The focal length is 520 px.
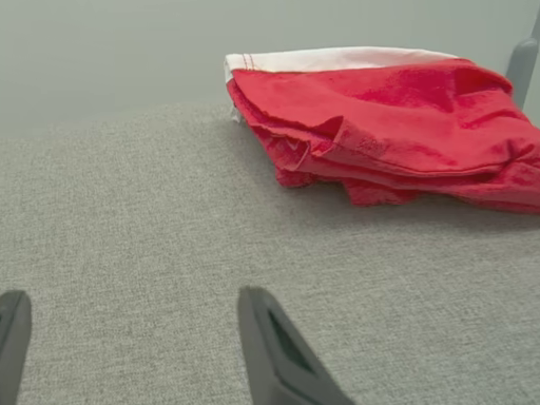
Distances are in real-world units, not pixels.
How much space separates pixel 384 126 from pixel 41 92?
58.2cm

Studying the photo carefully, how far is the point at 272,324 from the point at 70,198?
22.9cm

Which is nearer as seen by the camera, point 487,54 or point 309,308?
point 309,308

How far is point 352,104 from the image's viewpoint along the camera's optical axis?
0.31 meters

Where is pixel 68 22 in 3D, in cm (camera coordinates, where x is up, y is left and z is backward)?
(24.5, 26.5, -68.2)

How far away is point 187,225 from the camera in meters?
0.28

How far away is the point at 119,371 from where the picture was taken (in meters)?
0.19

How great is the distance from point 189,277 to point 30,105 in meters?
0.59

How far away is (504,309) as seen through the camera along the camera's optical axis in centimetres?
24.3

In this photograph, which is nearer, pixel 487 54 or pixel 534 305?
pixel 534 305

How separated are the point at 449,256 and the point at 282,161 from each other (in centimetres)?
9.1

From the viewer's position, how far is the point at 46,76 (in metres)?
0.70

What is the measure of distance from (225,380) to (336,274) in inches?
3.09

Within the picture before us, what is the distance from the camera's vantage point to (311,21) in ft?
2.68

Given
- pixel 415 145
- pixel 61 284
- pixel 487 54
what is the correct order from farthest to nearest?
pixel 487 54 > pixel 415 145 > pixel 61 284

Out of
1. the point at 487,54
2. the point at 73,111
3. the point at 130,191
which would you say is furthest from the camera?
the point at 487,54

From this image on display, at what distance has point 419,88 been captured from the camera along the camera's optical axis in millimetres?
355

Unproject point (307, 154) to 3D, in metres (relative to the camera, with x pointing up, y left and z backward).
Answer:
(0.021, -0.015, -0.257)

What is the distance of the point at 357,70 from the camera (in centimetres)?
35.0

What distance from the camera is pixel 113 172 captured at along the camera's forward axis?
323 millimetres

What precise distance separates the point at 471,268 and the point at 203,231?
4.79 inches

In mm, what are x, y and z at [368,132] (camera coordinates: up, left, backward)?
(30, -41, -256)

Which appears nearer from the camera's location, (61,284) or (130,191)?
(61,284)
